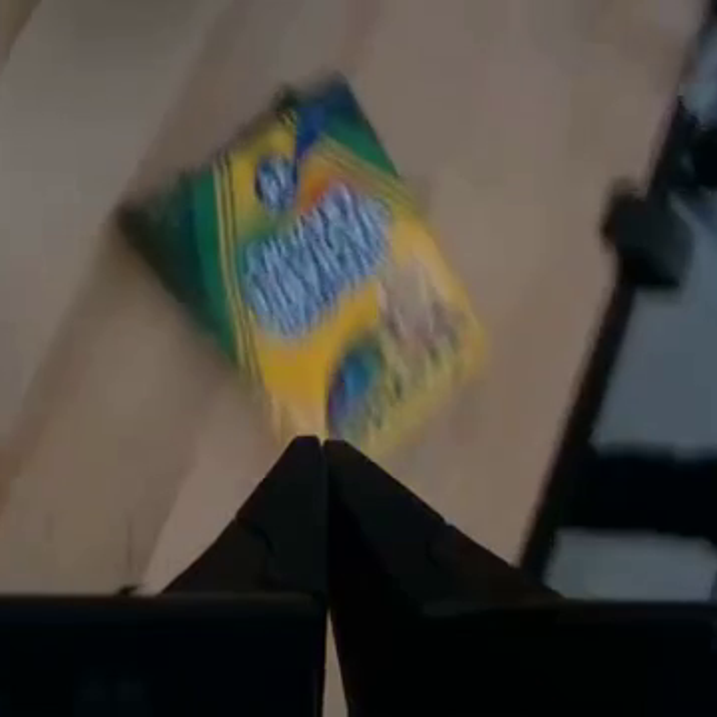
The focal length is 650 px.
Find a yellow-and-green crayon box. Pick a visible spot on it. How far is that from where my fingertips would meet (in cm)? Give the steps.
Where the fingertips would meet: at (328, 477), depth ≈ 11.0 cm
Yellow-and-green crayon box: at (285, 238), depth ≈ 16.6 cm
Ahead = object depth - fingertip depth = 16.6 - 11.0 = 5.6 cm
Right of the fingertips ≈ -0.6 cm
Down from the fingertips ≈ -5.2 cm
Total distance = sqrt(ahead^2 + right^2 + down^2) = sqrt(5.6^2 + (-0.6)^2 + (-5.2)^2) = 7.7 cm
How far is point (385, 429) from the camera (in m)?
0.18
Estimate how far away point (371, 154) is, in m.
0.18
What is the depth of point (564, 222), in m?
0.25
